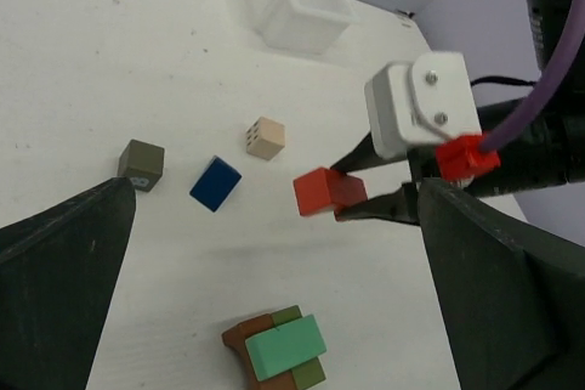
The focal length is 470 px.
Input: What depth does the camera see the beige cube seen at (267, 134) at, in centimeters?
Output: roughly 48.1 centimeters
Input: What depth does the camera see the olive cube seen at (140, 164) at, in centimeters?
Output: roughly 37.7 centimeters
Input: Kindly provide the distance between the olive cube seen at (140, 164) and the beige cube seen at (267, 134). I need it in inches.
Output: roughly 5.6 inches
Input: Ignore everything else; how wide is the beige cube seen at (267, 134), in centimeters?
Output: roughly 4.0 centimeters
